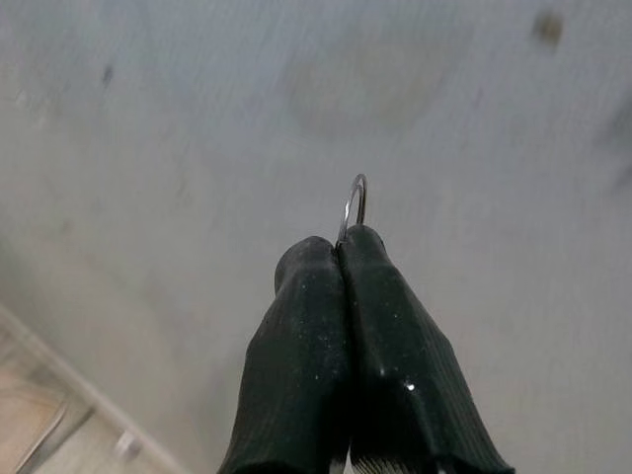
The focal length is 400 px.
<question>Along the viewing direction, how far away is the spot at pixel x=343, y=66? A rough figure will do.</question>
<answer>17 centimetres</answer>
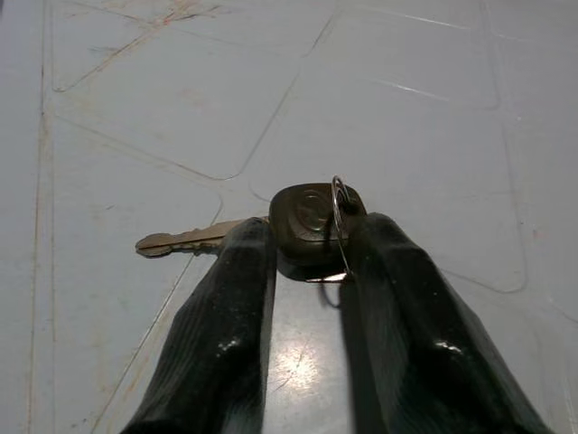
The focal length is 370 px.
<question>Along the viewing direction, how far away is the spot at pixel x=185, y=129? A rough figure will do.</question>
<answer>16 centimetres</answer>
